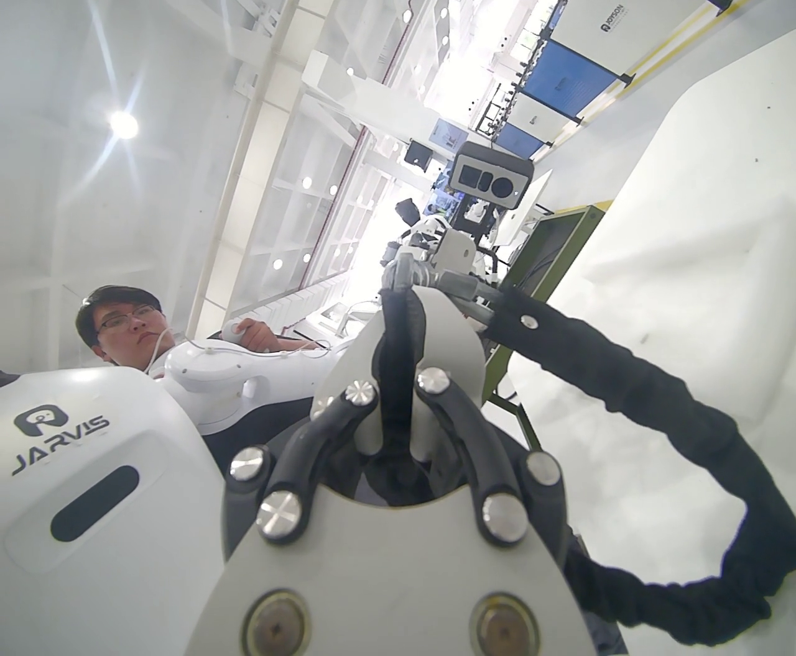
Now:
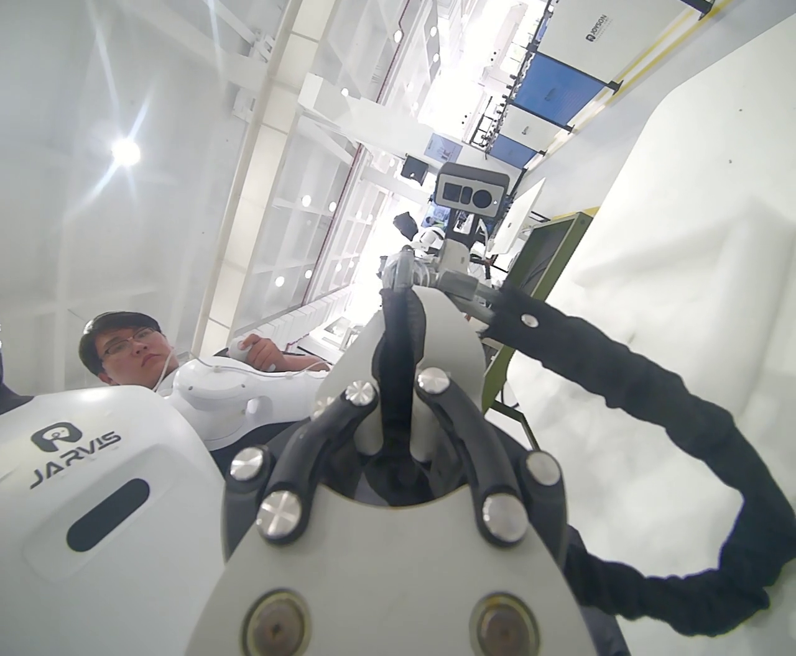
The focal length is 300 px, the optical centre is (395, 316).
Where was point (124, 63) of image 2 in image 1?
[124, 32]
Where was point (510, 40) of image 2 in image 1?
[522, 26]
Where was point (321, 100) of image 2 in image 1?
[326, 79]
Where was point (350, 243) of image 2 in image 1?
[350, 228]
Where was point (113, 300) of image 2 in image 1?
[109, 277]
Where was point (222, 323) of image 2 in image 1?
[219, 304]
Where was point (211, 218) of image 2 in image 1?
[209, 197]
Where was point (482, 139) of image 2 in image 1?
[489, 127]
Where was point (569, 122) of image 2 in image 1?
[579, 113]
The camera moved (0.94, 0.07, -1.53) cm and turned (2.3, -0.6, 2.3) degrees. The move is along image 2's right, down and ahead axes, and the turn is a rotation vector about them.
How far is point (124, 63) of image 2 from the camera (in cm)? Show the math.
Same point in image 1: (124, 32)
Lens distortion: too large to triangulate
Depth by eye: about 274.7 cm
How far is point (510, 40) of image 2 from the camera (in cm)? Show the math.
Same point in image 1: (522, 26)
Lens distortion: too large to triangulate
Depth by eye: about 494.0 cm
